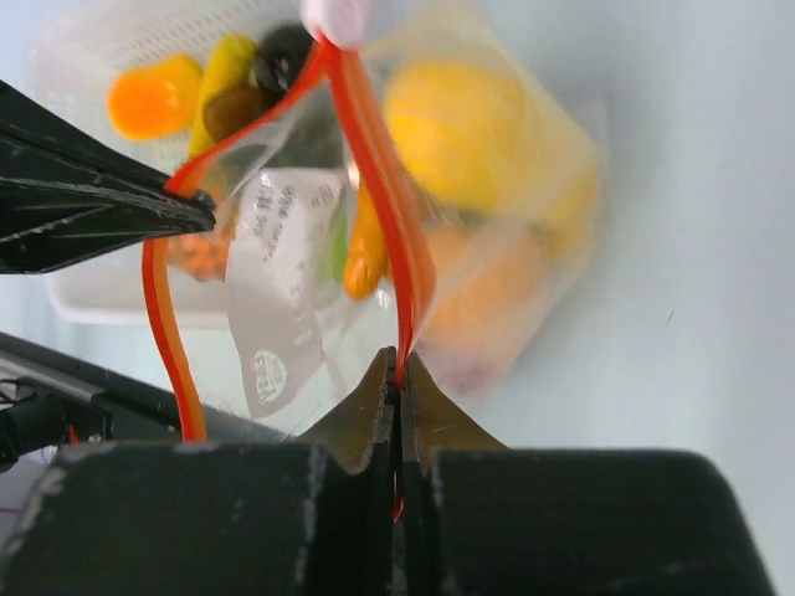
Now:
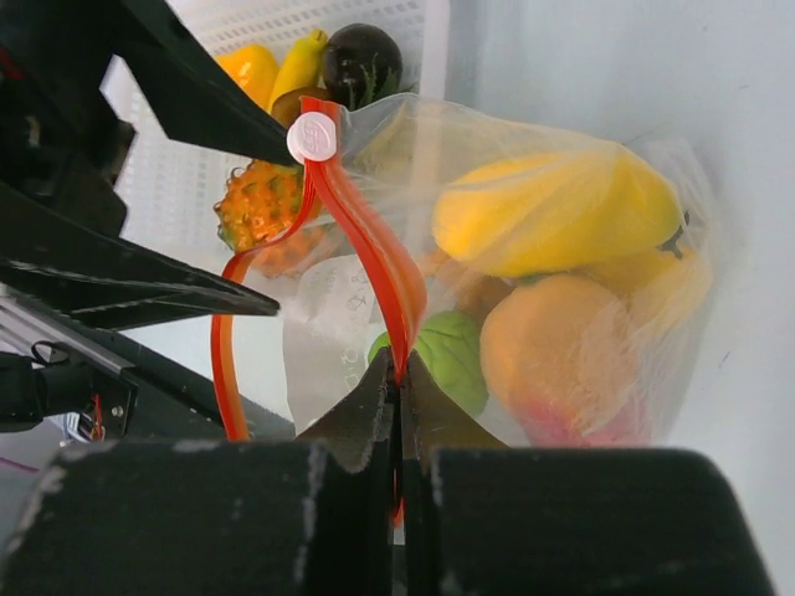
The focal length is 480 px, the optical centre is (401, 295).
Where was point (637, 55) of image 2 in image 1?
[556, 27]
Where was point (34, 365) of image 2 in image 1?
[1, 406]
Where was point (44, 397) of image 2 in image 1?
[15, 437]
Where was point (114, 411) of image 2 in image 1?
[91, 439]
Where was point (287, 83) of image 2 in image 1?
[214, 86]
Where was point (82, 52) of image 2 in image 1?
out of view
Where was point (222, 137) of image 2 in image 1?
moved
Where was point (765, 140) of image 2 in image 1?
[685, 103]
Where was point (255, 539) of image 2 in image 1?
on the gripper
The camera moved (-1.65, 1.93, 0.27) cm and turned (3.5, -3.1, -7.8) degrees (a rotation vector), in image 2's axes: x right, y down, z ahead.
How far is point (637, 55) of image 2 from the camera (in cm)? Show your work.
Same point in image 1: (556, 27)
Lens distortion: small
Corrected for the turn = (556, 27) rotated by (-3.5, 3.1, 7.8) degrees = (613, 84)
Parallax in y = 84 - 55 = 29 px
Pixels from centre = 84 - 295 = -211 px
Depth = (focal length * move down - pixels from centre * move ahead) / parallax = (480 * 1.93 - (-211) * 0.27) / 29 = (926.4 - (-56.97)) / 29 = 983.37 / 29 = 33.9 cm
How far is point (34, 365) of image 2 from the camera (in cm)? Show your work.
Same point in image 1: (1, 406)
Lens distortion: too large to triangulate
Estimated depth ~ 59.8 cm
